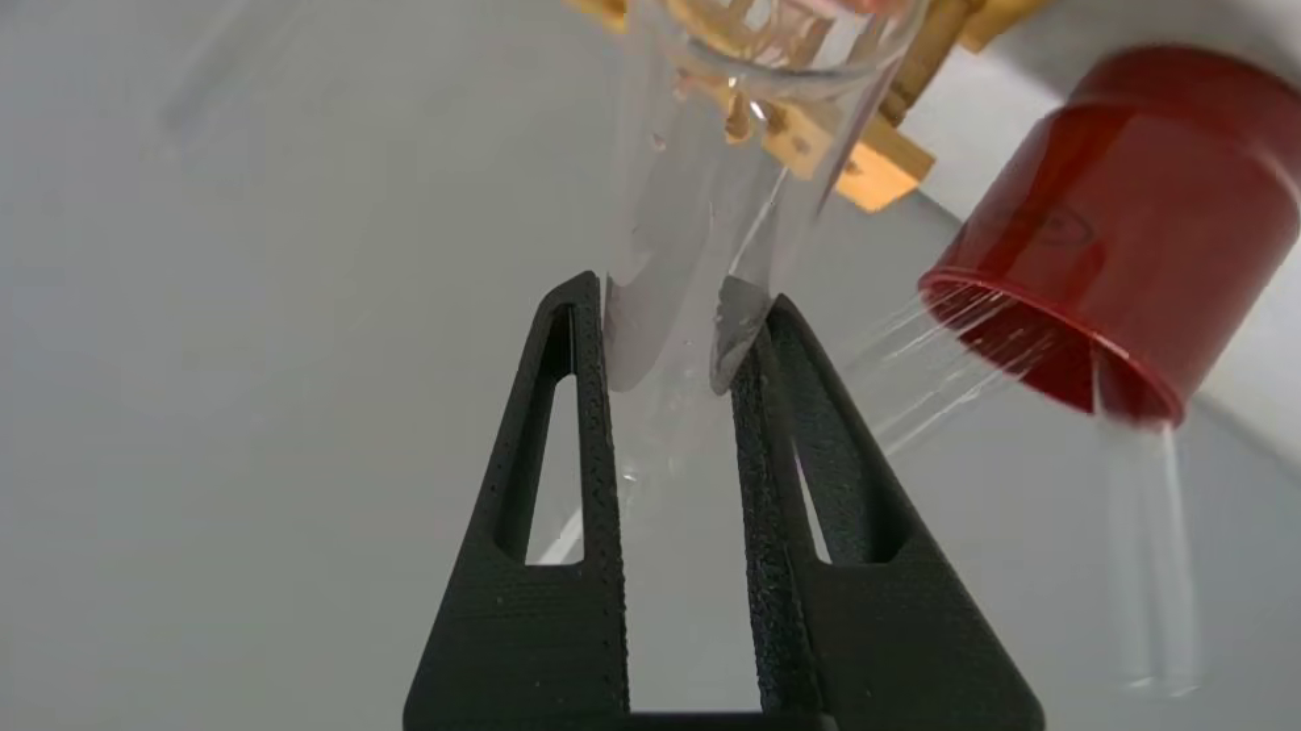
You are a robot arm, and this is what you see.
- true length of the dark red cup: 114 mm
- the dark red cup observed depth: 224 mm
